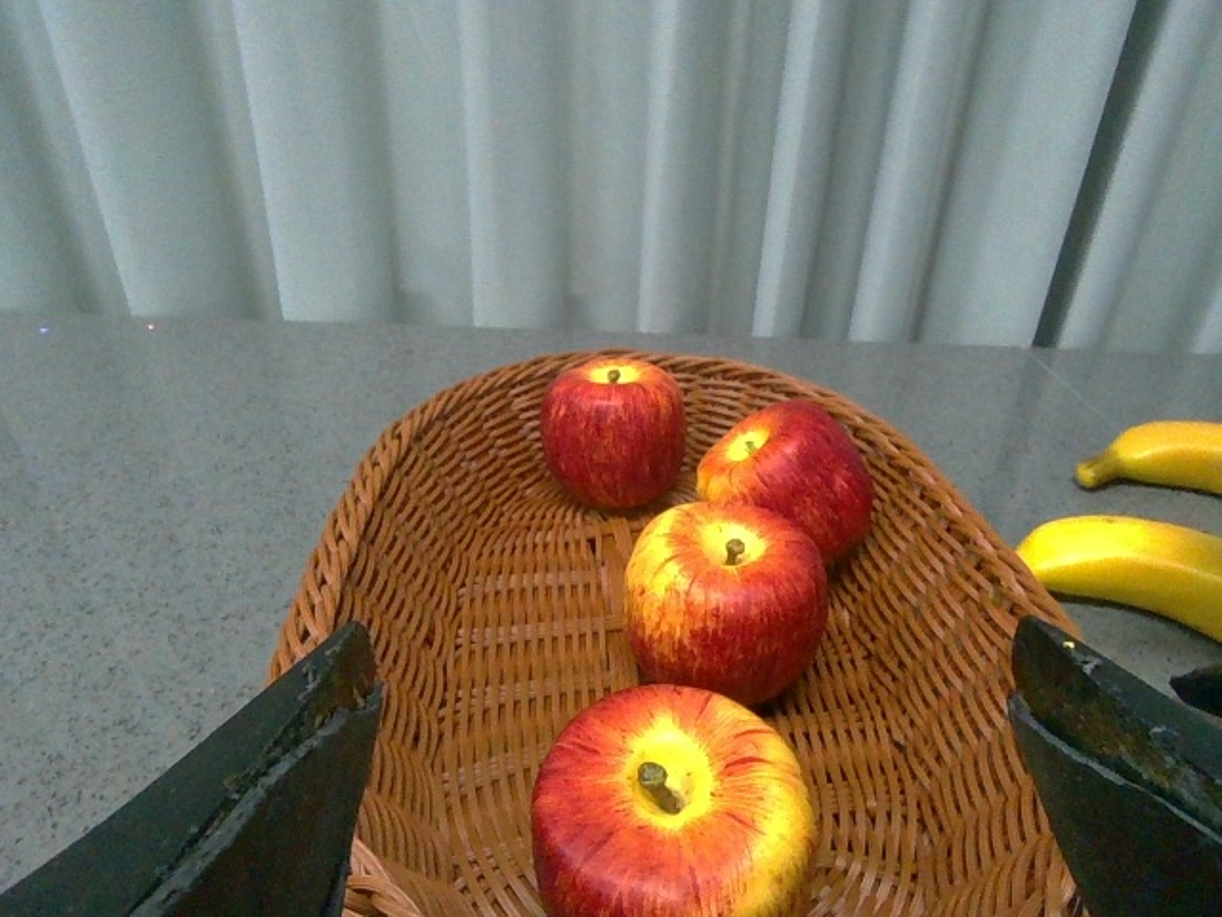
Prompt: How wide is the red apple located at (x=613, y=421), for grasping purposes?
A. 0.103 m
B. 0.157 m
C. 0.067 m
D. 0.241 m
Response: C.

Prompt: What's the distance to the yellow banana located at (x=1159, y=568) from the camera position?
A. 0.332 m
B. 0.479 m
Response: A.

